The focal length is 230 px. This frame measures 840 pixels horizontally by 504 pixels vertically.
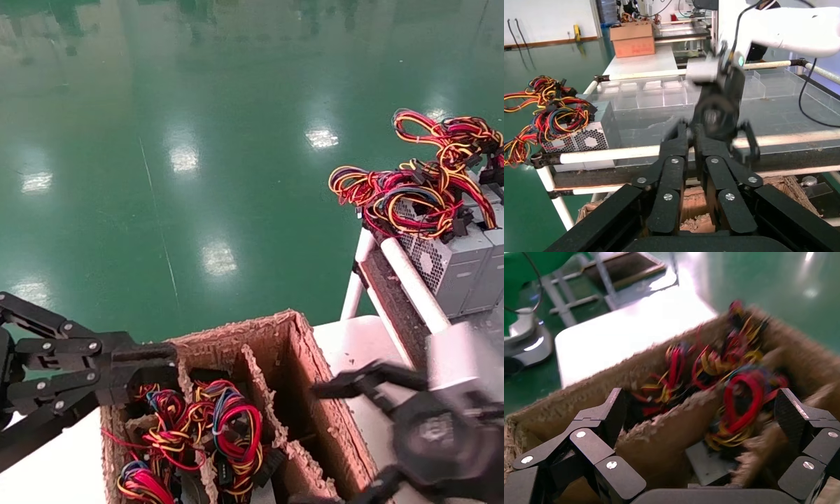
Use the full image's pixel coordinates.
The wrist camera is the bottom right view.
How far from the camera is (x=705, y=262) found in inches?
106.33

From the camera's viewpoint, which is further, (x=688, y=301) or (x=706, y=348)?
(x=688, y=301)

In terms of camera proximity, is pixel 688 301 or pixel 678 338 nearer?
pixel 678 338

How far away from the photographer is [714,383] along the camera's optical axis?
322 mm

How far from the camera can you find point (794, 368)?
322 millimetres

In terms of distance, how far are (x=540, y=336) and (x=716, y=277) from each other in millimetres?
1764

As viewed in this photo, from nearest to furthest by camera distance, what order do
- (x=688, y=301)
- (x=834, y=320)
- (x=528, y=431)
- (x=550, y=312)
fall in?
(x=528, y=431), (x=688, y=301), (x=834, y=320), (x=550, y=312)

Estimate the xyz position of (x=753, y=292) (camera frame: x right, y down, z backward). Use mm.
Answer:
(768, -803, -2101)

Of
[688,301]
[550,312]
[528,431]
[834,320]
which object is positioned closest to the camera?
[528,431]

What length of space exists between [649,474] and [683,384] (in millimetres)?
151

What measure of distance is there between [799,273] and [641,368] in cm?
244.4

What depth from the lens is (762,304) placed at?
194.3 centimetres

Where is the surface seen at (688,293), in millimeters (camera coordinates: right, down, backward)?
(68, -352, -957)

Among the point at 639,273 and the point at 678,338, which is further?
the point at 639,273

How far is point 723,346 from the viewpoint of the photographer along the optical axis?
314 millimetres

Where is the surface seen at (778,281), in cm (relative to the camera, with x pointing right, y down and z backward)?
(102.2, -93.2, -214.3)

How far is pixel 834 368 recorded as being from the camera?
0.266m

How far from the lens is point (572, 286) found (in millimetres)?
2713

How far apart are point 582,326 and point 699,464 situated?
2.616 ft

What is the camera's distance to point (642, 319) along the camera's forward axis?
0.896 metres

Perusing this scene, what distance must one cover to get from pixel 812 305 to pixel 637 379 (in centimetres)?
198.2

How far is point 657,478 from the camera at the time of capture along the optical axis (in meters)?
0.373

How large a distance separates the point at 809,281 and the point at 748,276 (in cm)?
57.5
